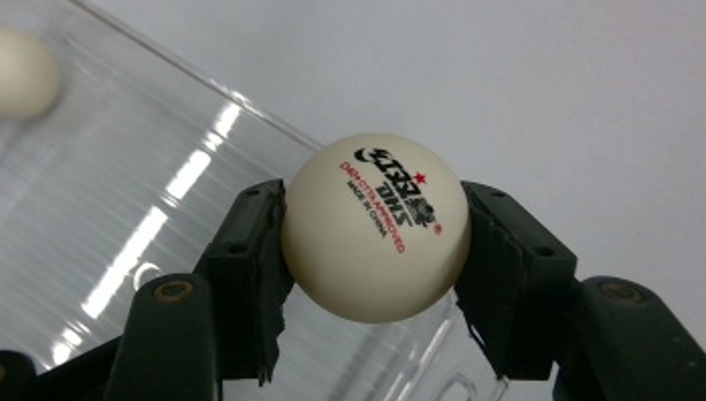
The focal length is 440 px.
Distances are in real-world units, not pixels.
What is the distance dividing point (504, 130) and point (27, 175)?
23.7cm

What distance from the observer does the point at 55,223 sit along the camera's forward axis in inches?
7.90

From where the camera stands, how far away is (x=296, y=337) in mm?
204

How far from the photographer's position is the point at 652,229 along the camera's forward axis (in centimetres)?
22.6

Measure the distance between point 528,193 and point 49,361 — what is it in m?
0.242

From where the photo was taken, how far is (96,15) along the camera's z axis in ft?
0.704

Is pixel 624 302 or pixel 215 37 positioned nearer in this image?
pixel 624 302

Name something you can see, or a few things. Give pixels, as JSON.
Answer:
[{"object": "white ping-pong ball", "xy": [377, 227]}]

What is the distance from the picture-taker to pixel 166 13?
0.218m

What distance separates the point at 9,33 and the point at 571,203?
0.270 m

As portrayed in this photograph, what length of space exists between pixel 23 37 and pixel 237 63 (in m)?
0.093

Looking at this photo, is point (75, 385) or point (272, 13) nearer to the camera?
point (75, 385)

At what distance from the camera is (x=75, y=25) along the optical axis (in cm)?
21.3

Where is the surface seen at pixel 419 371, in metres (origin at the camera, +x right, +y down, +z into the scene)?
(0.031, 0.080, 0.206)

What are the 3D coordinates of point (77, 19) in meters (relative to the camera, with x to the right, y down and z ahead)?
(-0.140, -0.092, 0.214)

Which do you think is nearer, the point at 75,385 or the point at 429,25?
the point at 75,385

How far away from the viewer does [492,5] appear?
9.25 inches

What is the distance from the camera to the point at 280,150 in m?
0.214
